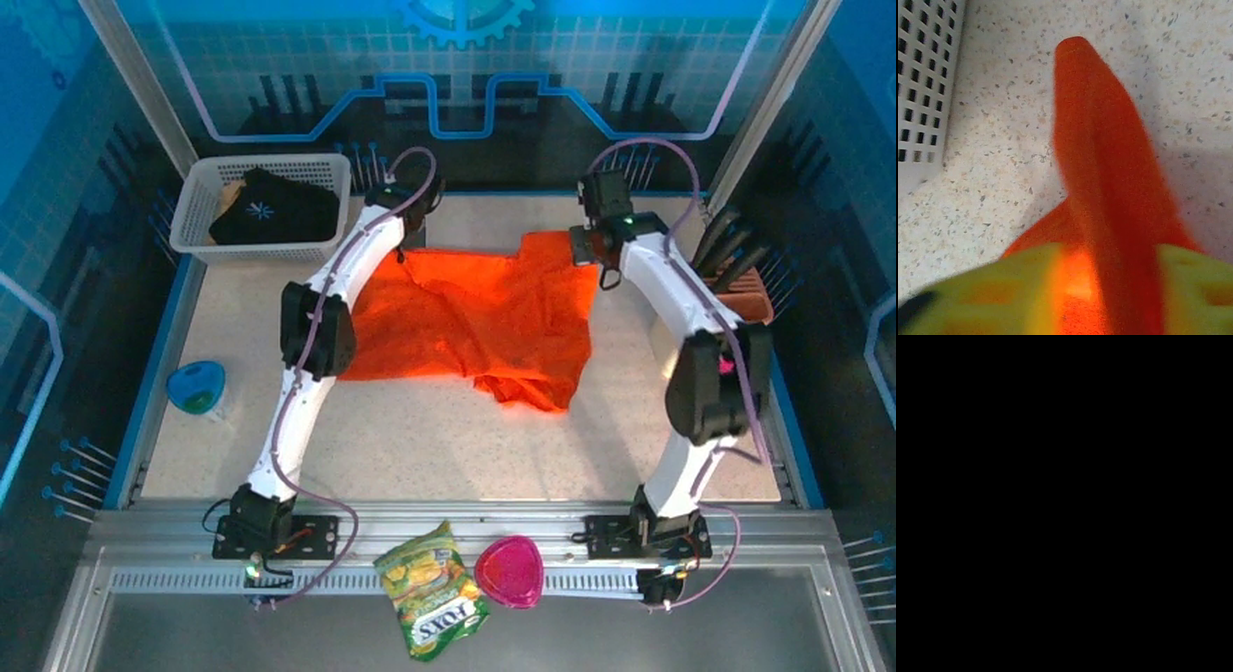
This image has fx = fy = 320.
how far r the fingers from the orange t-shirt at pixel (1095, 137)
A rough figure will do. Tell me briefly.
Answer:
Looks like 86 mm.
